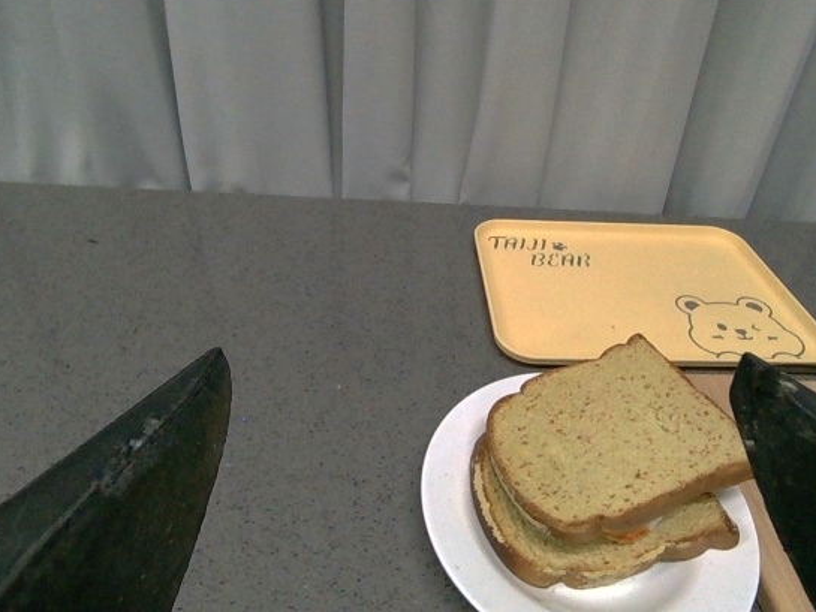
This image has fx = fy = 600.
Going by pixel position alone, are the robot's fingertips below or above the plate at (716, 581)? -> above
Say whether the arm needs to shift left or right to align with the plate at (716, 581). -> right
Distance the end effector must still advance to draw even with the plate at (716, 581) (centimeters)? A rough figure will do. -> 12
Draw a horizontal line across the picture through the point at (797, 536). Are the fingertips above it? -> yes
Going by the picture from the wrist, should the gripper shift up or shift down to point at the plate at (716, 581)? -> down
